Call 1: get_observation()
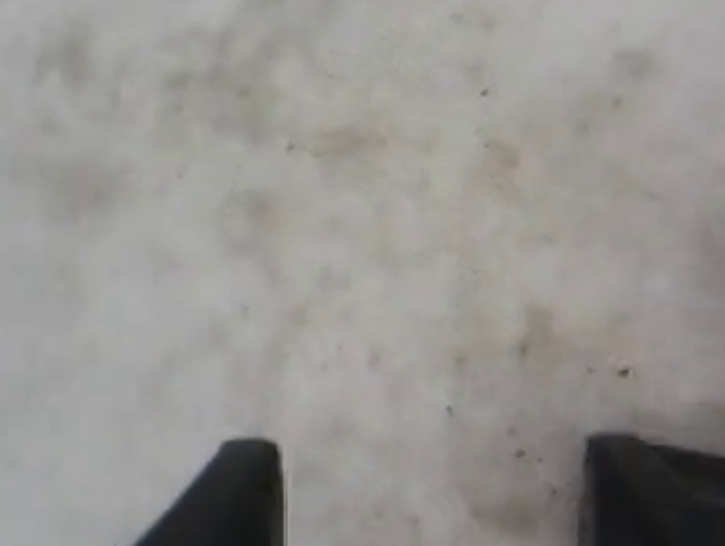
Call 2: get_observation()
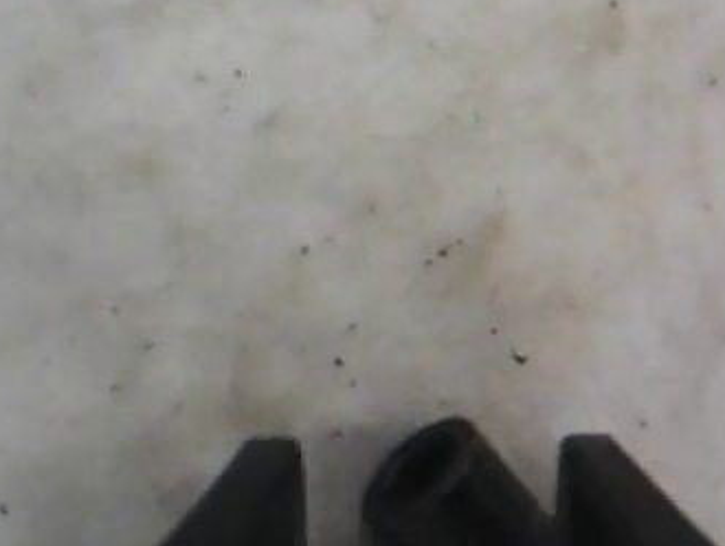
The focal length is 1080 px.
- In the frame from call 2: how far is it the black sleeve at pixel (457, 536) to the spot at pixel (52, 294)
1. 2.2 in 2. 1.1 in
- 1.
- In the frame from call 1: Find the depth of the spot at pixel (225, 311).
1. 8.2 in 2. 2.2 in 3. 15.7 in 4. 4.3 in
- 1.
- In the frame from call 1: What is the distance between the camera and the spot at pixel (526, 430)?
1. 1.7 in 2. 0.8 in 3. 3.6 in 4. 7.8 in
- 4.
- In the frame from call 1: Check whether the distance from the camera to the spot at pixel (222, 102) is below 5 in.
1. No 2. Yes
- 1.
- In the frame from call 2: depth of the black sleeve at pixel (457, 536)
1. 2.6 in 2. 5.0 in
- 2.
